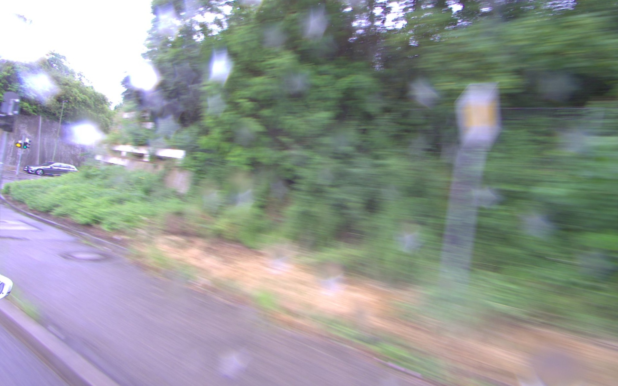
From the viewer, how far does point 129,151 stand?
12.3 meters

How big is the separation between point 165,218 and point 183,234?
66 centimetres

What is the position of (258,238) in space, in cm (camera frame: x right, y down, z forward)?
(-102, 71, 632)

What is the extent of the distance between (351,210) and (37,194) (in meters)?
10.4

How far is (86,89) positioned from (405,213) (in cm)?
4802

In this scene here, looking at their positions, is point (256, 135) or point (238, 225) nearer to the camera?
point (238, 225)

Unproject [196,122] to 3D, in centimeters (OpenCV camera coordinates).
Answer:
(-444, -298, 1240)

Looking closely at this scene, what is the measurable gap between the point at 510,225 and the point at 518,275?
2.37ft

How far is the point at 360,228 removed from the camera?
18.4 ft

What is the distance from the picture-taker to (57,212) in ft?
27.5

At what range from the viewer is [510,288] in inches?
158

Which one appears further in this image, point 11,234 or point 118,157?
point 118,157

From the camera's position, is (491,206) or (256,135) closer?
(491,206)

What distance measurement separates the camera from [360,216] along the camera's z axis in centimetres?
529

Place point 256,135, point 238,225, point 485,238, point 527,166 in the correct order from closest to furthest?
point 527,166 < point 485,238 < point 238,225 < point 256,135

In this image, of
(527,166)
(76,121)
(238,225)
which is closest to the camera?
(527,166)

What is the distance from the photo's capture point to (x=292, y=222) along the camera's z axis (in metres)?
6.08

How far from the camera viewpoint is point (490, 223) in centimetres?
477

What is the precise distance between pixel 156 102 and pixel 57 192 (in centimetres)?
667

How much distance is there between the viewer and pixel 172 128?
12001mm

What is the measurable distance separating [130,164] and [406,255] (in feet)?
38.0

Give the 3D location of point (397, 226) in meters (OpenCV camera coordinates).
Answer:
(1.37, 0.38, 4.97)

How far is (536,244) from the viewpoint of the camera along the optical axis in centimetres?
422
